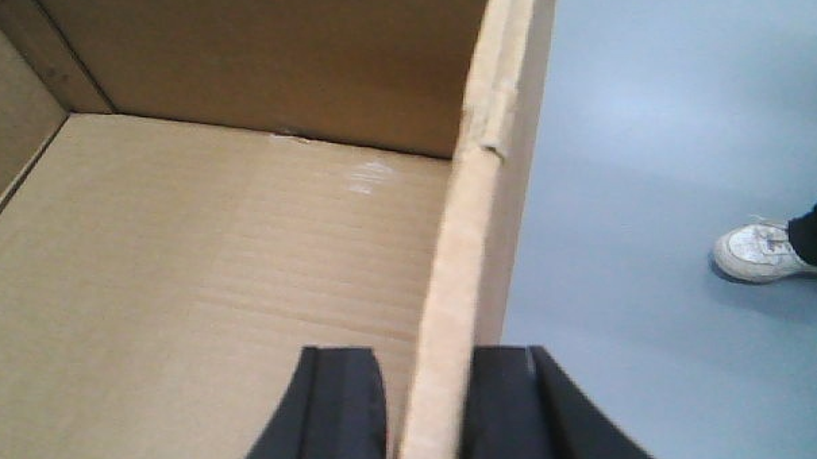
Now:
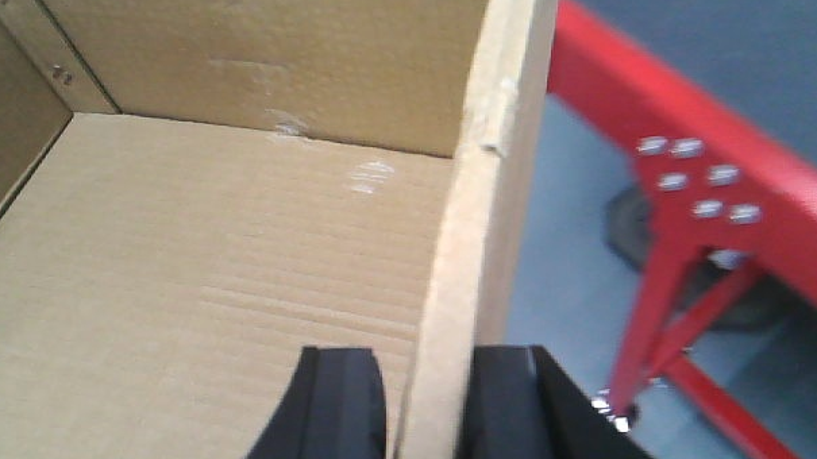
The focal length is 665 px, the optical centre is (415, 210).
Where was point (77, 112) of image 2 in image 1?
[73, 113]
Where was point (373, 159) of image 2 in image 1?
[370, 160]
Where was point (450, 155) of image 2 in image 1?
[449, 156]
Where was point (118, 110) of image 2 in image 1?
[114, 110]
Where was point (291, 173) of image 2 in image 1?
[288, 174]
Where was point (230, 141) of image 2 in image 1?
[227, 141]
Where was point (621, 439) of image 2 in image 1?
on the gripper
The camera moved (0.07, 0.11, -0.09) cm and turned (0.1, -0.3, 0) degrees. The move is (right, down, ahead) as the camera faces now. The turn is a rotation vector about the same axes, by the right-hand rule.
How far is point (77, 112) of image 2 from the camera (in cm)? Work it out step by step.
Match in image 1: (73, 113)
Lens distortion: small
Corrected for the turn = (73, 113) rotated by (-0.1, 0.3, 0) degrees = (77, 114)
Shift in y = 114 - 112 = 2 px, too small to triangulate
Estimated depth ≈ 41.8 cm
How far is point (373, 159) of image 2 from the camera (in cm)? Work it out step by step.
Match in image 1: (370, 160)
Lens distortion: small
Corrected for the turn = (370, 160) rotated by (-0.1, 0.3, 0) degrees = (374, 161)
Shift in y = 161 - 159 = 2 px, too small to triangulate
Estimated depth ≈ 36.5 cm
